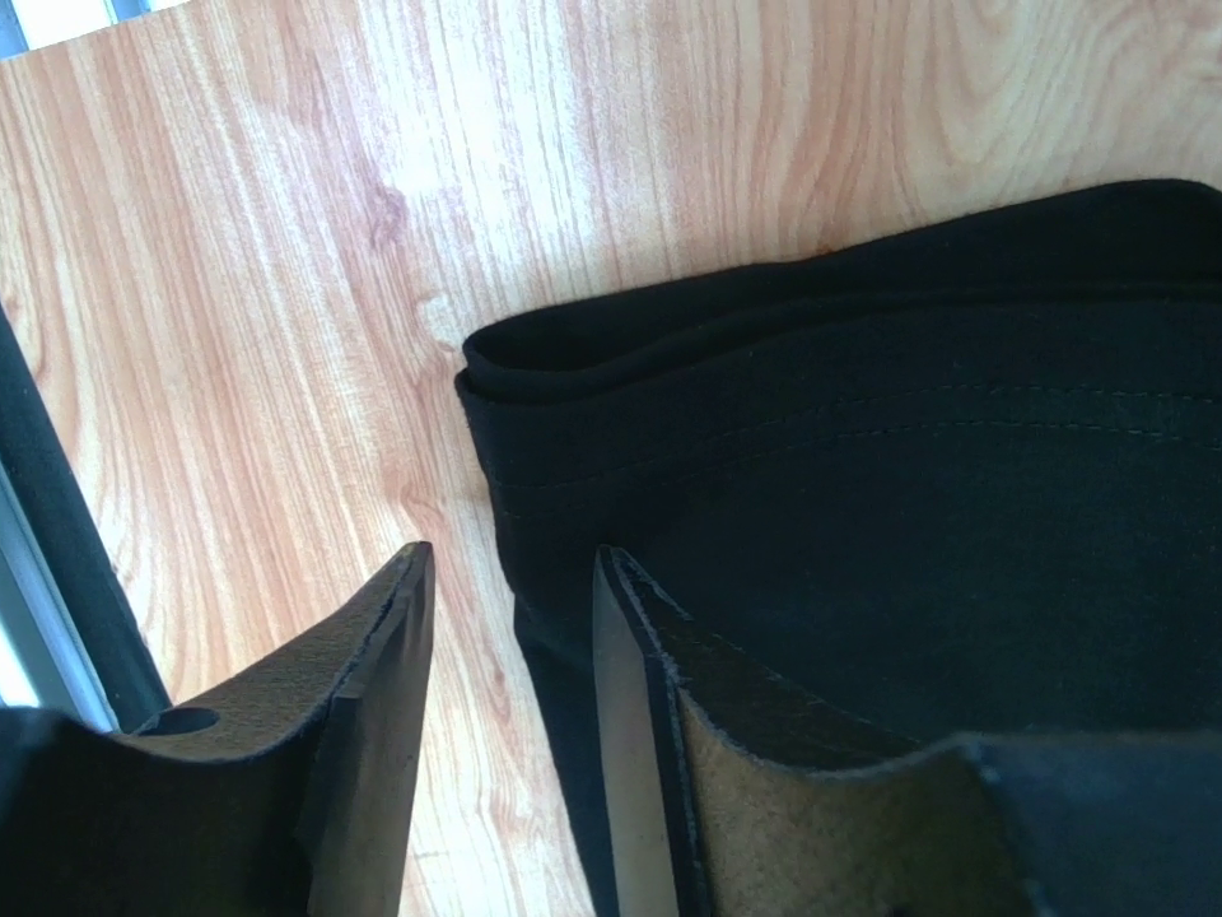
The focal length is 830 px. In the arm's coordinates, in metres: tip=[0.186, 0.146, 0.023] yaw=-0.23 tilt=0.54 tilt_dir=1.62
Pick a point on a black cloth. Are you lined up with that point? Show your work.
Black cloth: pixel (938, 443)
Spot straight below the gripper: (514, 566)
Error right in the image ≈ 0.070 m
Error up in the image ≈ 0.027 m
Image right, in the arm's axes = (cos(yaw), sin(yaw)) = (cos(-0.23), sin(-0.23)) = (0.974, -0.228)
Image up, in the arm's axes = (-sin(yaw), cos(yaw)) = (0.228, 0.974)
Move = error right * image right + error up * image up = 0.070 * (0.974, -0.228) + 0.027 * (0.228, 0.974) = (0.074, 0.010) m
New position = tip + move = (0.186, 0.146) + (0.074, 0.010) = (0.260, 0.156) m
Distance to move = sqrt(0.074^2 + 0.010^2) = 0.075 m
Lined up (within 0.02 m)? 0.075 >= 0.02, so no
